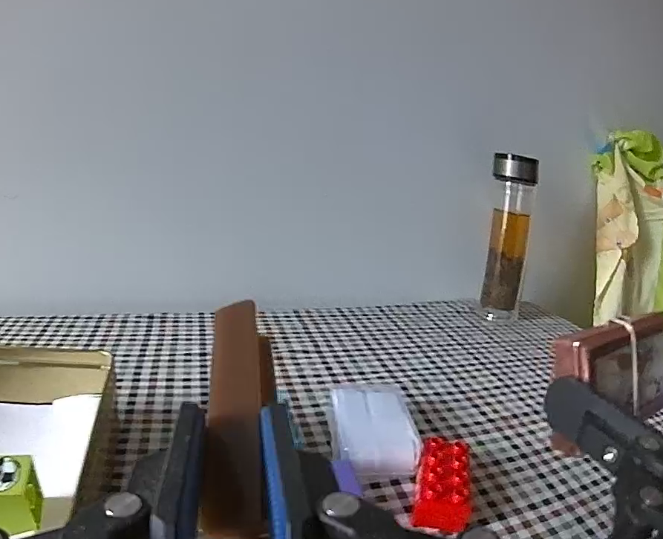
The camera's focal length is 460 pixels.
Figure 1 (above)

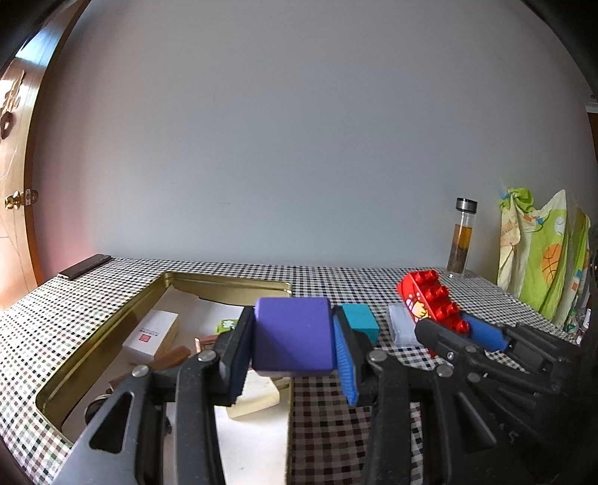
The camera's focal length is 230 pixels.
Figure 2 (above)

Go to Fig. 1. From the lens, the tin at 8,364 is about 245 millimetres away.
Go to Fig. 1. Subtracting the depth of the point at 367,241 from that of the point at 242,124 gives -88 millimetres.
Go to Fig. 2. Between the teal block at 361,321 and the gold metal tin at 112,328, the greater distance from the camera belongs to the teal block.
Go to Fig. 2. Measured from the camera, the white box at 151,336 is 194 millimetres away.
